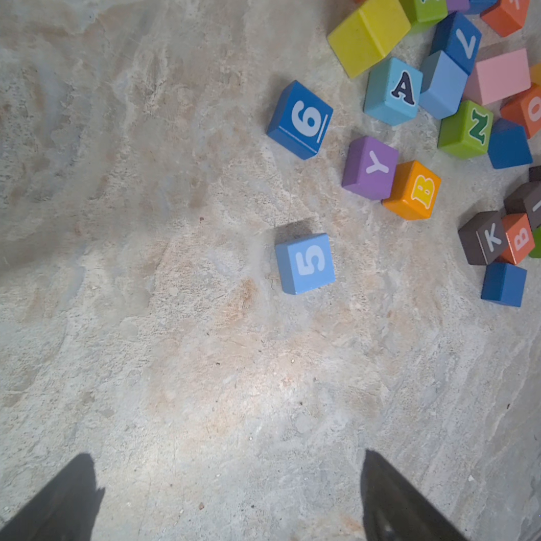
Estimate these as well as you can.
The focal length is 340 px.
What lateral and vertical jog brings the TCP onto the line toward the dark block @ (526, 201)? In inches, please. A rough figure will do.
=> 9 in right / 0 in up
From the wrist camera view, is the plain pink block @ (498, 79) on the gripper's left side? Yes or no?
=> No
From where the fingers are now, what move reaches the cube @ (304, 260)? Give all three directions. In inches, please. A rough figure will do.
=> 2 in right / 0 in up / 5 in forward
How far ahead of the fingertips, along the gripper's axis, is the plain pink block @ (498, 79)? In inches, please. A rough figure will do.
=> 9 in
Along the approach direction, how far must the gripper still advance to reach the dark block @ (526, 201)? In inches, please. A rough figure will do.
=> 8 in
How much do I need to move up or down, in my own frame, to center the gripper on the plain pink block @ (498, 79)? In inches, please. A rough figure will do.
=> 4 in up
